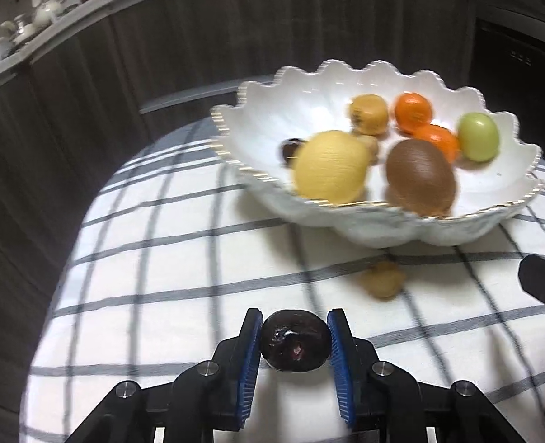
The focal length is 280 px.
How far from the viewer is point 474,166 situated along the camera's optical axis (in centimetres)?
21.2

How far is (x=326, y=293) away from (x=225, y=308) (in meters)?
0.065

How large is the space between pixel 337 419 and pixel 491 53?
0.841 meters

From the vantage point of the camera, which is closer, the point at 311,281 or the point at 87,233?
the point at 311,281

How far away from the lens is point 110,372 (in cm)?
14.2

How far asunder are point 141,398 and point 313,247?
0.502ft

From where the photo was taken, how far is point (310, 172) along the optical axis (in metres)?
0.180

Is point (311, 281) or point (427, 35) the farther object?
point (427, 35)

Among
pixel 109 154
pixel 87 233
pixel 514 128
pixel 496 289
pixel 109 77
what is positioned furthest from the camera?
pixel 109 154

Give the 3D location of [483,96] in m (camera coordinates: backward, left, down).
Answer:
(-0.553, -0.576, -0.371)

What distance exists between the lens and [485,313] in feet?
0.442

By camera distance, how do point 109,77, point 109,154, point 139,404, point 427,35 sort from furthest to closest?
1. point 109,154
2. point 109,77
3. point 427,35
4. point 139,404

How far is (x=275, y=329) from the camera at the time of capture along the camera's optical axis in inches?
3.96

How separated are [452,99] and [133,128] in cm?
84.5

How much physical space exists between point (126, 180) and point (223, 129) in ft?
0.534

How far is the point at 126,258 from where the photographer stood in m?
0.212

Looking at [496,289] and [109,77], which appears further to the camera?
[109,77]

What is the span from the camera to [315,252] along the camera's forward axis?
192 millimetres

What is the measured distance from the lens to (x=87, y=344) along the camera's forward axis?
0.515ft

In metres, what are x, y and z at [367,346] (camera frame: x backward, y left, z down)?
(-0.086, -0.033, 0.044)

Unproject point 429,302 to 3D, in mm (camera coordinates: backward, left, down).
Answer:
(-150, -99, 50)

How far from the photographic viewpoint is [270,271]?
18.6 centimetres

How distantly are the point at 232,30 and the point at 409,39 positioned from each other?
47.2cm
